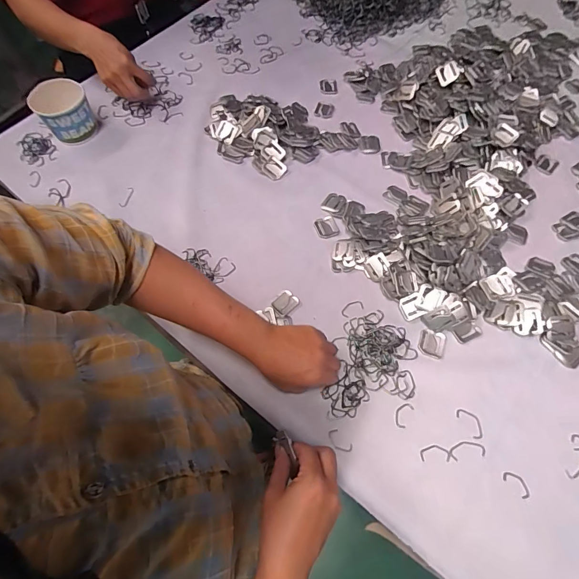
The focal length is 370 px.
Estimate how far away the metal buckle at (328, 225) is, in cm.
61.5
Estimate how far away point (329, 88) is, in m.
0.748
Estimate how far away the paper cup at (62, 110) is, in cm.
67.5
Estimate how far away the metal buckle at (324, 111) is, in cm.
72.6
